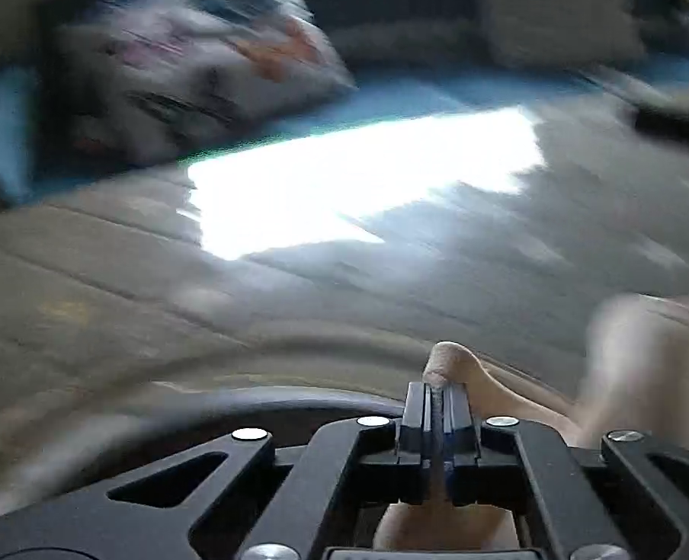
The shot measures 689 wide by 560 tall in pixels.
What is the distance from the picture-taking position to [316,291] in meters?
0.267

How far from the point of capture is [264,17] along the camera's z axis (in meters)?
1.284

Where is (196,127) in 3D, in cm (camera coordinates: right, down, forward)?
(-33.2, -32.7, 118.3)

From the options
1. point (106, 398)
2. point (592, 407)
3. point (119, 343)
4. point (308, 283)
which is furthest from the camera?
point (308, 283)

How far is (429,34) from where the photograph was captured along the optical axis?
5.376 ft

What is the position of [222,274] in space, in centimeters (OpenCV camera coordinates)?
(-6.2, -0.2, 28.3)

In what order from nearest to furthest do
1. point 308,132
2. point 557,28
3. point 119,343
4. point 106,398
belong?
point 106,398
point 119,343
point 308,132
point 557,28

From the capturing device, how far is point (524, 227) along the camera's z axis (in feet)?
0.986

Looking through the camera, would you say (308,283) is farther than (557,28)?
No

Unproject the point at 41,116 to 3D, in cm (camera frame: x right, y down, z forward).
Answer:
(-77.3, -39.1, 122.9)

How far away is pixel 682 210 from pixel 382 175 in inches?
7.66

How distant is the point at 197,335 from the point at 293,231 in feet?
0.295

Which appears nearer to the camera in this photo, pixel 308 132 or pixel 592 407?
pixel 592 407

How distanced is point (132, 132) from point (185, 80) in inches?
6.47

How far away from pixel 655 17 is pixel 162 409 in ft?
7.336

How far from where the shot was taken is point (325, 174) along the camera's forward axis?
363 mm

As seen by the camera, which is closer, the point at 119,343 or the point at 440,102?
the point at 119,343

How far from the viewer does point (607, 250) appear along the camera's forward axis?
28.0 cm

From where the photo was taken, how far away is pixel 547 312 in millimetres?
244

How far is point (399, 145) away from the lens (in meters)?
0.394

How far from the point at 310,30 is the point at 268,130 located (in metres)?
0.324

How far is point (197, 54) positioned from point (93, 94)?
0.269 metres

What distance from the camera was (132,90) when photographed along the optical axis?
1.141 metres
